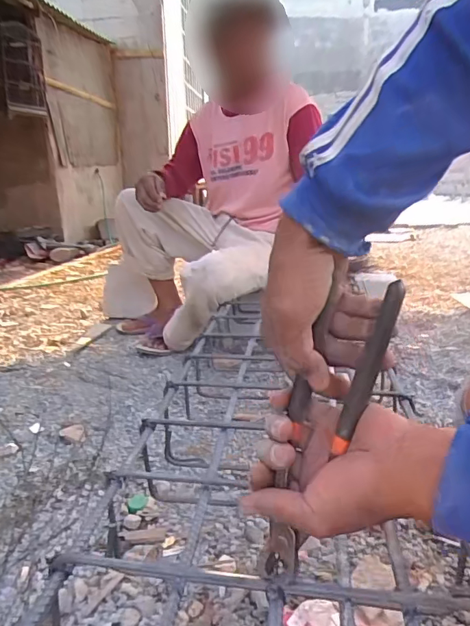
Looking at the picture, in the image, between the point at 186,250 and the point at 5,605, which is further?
the point at 186,250

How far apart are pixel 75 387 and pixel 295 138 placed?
0.88 m

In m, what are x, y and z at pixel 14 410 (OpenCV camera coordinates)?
(-0.476, 0.211, 1.001)

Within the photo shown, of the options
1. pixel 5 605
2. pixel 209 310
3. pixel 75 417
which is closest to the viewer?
pixel 5 605

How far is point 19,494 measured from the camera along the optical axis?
29.29 inches

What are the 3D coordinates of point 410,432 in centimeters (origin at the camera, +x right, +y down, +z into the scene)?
(11.2, 7.7, 29.6)

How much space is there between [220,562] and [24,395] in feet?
2.22

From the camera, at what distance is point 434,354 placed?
1.36 metres

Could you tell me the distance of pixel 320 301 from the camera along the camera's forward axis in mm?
307

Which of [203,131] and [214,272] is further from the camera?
[203,131]

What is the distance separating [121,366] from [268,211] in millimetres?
591

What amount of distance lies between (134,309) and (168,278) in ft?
0.81

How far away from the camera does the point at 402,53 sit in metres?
0.27

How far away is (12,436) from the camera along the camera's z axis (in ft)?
2.94

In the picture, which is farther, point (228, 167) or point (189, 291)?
point (228, 167)

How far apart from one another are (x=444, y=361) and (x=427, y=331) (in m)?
0.30

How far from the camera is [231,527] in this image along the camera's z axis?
26.07 inches

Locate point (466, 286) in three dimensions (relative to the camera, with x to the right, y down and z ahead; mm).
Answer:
(1127, -129, 2257)

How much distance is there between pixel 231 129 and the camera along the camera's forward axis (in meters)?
1.27

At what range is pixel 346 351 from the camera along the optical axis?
353 mm

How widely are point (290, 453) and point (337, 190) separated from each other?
0.18 m

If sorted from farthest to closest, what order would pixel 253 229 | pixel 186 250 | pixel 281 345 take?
pixel 186 250 > pixel 253 229 > pixel 281 345

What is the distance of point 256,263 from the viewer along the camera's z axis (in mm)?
1110
